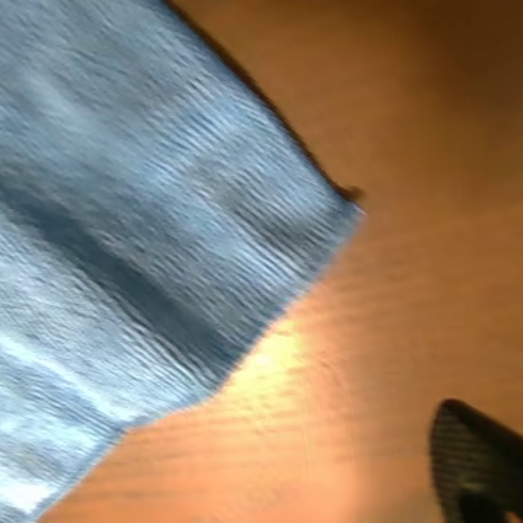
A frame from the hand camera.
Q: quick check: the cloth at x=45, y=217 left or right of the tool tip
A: Left.
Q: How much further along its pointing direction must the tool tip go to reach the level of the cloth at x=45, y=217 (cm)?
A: 5.9 centimeters.
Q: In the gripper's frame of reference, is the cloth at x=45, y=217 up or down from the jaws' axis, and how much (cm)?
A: Up 2.5 centimeters.
